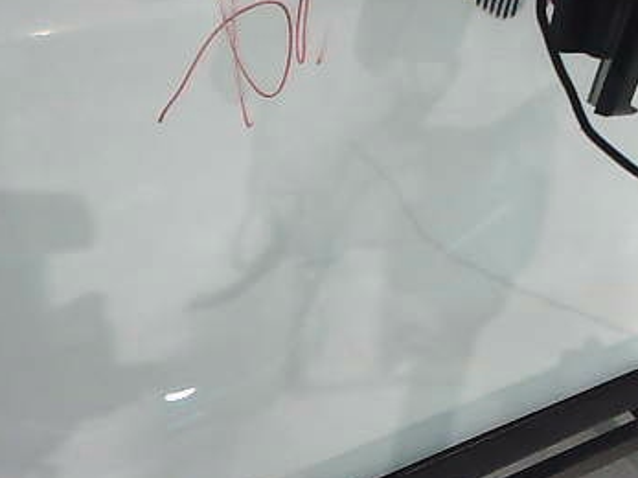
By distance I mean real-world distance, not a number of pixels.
how far the point at (352, 359) from the point at (258, 315)
110 millimetres
how far the point at (313, 227) from the point at (528, 298)
255 millimetres
how far the point at (195, 48) from the point at (561, 199)
328 millimetres
Quick one: depth of the point at (258, 315)?
525 millimetres
Need the farther of the point at (313, 227) and the point at (528, 298) from the camera.
The point at (528, 298)
